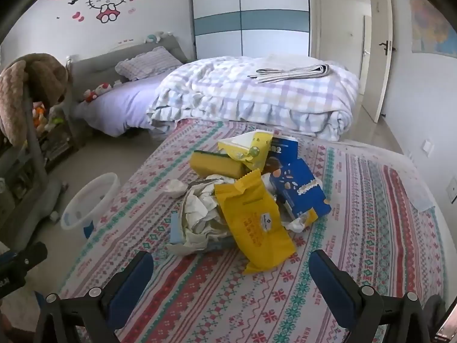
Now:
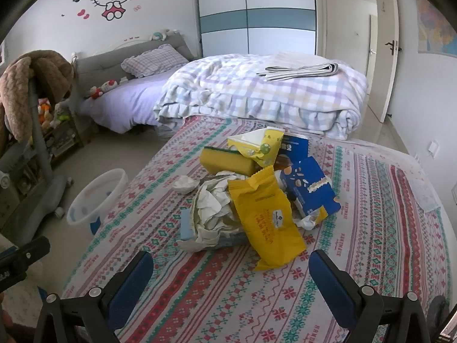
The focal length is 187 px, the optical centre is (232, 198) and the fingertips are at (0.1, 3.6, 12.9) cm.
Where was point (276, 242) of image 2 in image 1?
[265, 245]
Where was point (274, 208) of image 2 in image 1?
[262, 211]
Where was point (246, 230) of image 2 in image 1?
[234, 233]
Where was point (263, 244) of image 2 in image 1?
[251, 248]
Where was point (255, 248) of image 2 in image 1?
[243, 251]
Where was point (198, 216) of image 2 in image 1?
[186, 221]
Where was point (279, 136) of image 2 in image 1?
[268, 139]
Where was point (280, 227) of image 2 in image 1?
[269, 230]
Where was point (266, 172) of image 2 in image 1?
[253, 175]
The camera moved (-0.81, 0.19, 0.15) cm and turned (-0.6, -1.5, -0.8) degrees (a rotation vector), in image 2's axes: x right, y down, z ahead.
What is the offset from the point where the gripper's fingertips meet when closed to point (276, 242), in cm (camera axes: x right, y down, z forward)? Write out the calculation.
Same point in image 1: (265, 245)
Lens distortion: small
Without the rotation = (265, 245) rotated by (0.6, 1.5, 0.8) degrees = (269, 244)
Shift in x = 269 − 276 = -7 px, too small to triangulate
Estimated depth ≈ 20.4 cm
Right of the camera ≈ 5.1 cm
Down from the camera ≈ 5.0 cm
Offset = (right, down, depth) − fingertips = (5.1, 5.0, 20.4) − (0.1, 3.6, 12.9) = (5.0, 1.4, 7.5) cm
Is that point where the fingertips would close? no
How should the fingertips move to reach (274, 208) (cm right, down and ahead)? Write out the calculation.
Same point in image 1: (262, 211)
Lens distortion: small
Without the rotation = (262, 211) rotated by (0.6, 1.5, 0.8) degrees = (267, 210)
Shift in x = 267 − 274 = -7 px, too small to triangulate
Estimated depth ≈ 20.1 cm
Right of the camera = (x − centre x) × depth ÷ focal length = (274 − 232) × 20.1 ÷ 187 = 4.5 cm
Down from the camera = (y − centre y) × depth ÷ focal length = (208 − 198) × 20.1 ÷ 187 = 1.1 cm
Offset = (right, down, depth) − fingertips = (4.5, 1.1, 20.1) − (0.1, 3.6, 12.9) = (4.4, -2.5, 7.2) cm
Is that point where the fingertips would close? no
